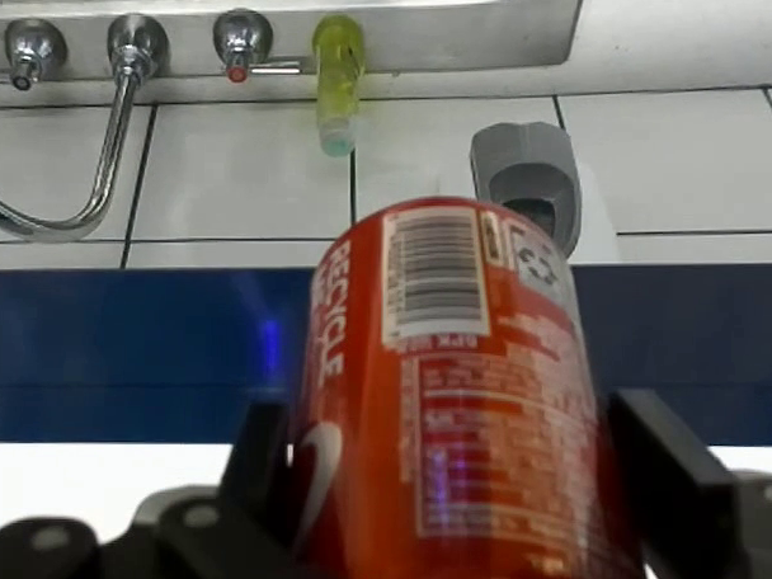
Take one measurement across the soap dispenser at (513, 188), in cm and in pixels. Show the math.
Real size ≈ 7.9 cm
Opposite edges: (472, 188), (580, 188)
Size in the image = 580 − 472 = 108 px
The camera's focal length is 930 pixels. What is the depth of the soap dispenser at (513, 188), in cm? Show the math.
Distance = focal length × real size / size in the image = 930 × 7.9 / 108 = 68.0 cm
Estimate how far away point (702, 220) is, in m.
0.811
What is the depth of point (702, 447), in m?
0.138
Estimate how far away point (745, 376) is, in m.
0.281
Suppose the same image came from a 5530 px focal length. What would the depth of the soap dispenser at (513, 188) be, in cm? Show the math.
Distance = focal length × real size / size in the image = 5530 × 7.9 / 108 = 404.5 cm
